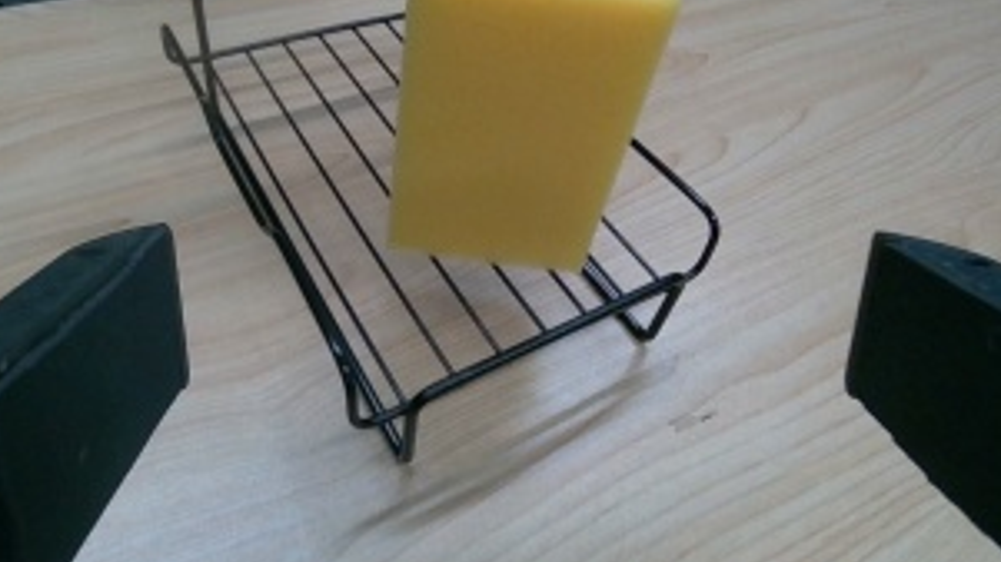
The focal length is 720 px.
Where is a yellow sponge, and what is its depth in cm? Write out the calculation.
Location: (543, 1)
Edge pixels: (402, 74), (635, 113)
Span in pixels = sqrt((635 - 402)^2 + (113 - 74)^2) = 236 px
Actual span ≈ 6.6 cm
Distance from the camera = focal length * actual span / span in pixels = 720 * 6.6 / 236 = 20.1 cm
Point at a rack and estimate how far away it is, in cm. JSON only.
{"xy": [430, 320], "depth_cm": 27.9}
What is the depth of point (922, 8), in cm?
50.6
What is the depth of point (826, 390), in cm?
27.6
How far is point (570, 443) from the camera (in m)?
0.249
